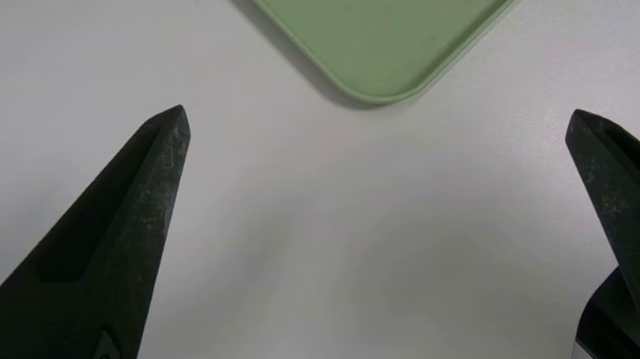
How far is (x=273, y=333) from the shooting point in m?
0.27

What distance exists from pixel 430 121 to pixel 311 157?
0.220 feet

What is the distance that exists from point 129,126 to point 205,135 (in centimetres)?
4.0

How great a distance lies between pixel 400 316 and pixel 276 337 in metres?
0.07

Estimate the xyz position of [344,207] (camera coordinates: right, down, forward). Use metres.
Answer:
(0.014, 0.015, 0.271)

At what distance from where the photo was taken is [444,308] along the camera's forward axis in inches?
10.59

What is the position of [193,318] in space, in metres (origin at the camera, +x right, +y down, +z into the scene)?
(-0.064, 0.070, 0.268)

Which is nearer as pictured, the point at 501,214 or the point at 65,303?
the point at 65,303

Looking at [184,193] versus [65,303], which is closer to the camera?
[65,303]

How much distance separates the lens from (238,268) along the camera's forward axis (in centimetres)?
26.9

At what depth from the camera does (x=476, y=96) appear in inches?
10.78

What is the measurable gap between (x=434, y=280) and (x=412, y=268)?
0.52 inches

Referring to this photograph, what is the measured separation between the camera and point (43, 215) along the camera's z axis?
27.0 cm

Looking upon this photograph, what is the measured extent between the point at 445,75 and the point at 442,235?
0.285ft

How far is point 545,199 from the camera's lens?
0.27 m

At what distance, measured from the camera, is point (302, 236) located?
270 millimetres

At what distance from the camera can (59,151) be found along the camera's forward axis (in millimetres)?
271

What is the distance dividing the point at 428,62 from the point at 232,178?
0.12 meters

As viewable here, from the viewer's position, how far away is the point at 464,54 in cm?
27.3

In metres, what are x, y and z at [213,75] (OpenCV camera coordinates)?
(-0.057, -0.056, 0.274)

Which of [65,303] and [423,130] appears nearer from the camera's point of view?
[65,303]
